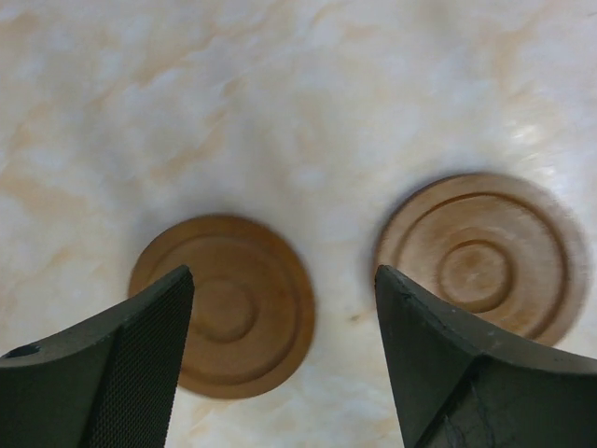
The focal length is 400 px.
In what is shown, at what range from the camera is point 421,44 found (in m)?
0.207

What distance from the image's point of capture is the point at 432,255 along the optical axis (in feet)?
0.710

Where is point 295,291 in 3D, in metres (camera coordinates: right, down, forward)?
(-0.002, 0.038, 0.229)

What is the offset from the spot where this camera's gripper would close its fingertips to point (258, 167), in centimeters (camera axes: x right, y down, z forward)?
(-1.6, -5.0, 7.3)

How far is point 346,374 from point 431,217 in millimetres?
105

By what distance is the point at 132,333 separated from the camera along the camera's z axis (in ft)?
0.291

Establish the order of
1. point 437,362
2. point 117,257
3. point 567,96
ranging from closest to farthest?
1. point 437,362
2. point 567,96
3. point 117,257

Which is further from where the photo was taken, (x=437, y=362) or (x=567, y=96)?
(x=567, y=96)

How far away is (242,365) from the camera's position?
234 millimetres

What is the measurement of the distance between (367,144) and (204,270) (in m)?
0.115

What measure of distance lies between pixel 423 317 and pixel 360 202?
128 mm

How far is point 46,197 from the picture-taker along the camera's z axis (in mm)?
231

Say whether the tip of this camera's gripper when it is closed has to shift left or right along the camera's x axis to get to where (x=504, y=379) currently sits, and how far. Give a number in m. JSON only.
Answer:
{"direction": "right", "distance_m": 0.038}

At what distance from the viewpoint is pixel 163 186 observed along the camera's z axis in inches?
8.91

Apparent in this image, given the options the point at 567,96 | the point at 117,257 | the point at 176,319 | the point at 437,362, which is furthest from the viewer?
the point at 117,257

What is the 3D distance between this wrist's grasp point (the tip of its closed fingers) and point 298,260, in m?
0.079

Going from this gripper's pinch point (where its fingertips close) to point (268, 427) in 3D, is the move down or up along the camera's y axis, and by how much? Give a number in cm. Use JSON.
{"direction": "down", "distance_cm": 10.7}

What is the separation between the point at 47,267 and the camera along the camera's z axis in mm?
239

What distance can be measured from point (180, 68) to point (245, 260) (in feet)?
0.364

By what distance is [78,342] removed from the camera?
7.8cm

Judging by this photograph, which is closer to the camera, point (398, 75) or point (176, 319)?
point (176, 319)

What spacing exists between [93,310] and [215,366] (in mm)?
83

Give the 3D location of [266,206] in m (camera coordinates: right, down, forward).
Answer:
(-0.018, -0.010, 0.225)

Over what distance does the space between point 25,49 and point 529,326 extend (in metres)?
0.315

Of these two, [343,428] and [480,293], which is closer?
[480,293]

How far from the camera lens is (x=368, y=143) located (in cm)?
21.6

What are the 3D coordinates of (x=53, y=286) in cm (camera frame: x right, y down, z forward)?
(-15.1, 3.8, 24.0)
